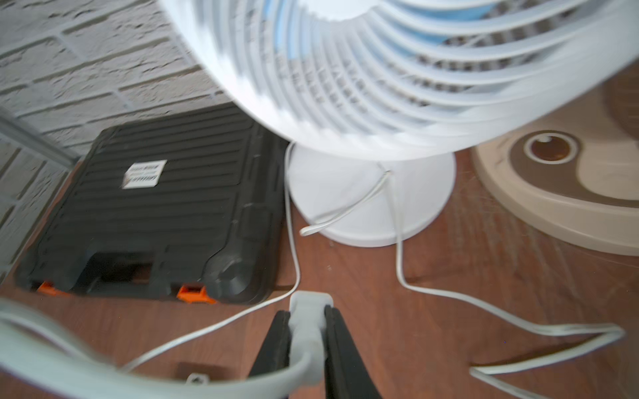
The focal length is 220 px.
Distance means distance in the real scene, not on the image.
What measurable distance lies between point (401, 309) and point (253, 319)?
0.169m

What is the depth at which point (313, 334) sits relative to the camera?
3.04 inches

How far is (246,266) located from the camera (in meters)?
0.222

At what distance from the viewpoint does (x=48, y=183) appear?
0.501 metres

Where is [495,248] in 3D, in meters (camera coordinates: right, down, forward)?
(0.193, 0.050, 0.234)

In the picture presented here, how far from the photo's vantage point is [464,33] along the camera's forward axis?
0.098 metres

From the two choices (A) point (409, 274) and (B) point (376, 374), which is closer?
(B) point (376, 374)

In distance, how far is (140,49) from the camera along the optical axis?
0.355m

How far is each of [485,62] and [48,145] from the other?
79.5cm

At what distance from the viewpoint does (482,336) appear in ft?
0.676

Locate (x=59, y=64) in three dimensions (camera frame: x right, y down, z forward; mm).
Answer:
(-430, -212, 381)

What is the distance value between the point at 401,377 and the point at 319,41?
0.882 feet

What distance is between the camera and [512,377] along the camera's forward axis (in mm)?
189

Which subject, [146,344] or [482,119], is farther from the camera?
[146,344]

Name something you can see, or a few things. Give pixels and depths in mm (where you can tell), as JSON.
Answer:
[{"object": "white plug", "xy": [309, 340], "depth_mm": 75}, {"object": "thin cord", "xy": [289, 225]}]

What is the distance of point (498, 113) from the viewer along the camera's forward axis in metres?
0.109

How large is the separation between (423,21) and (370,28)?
27 millimetres
